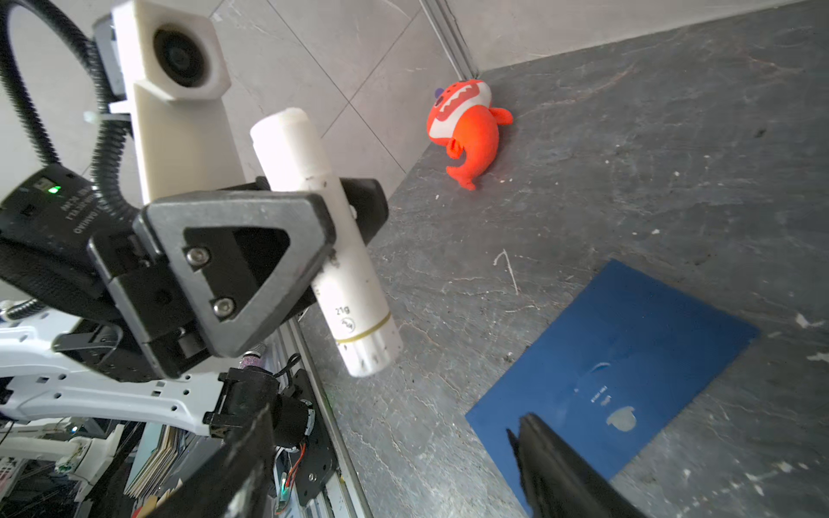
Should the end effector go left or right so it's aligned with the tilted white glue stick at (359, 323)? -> Left.
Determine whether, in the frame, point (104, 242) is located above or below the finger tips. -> Above.
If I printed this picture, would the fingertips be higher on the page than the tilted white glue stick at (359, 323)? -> No.
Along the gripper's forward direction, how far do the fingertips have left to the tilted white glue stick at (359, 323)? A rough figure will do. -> ~1 in.
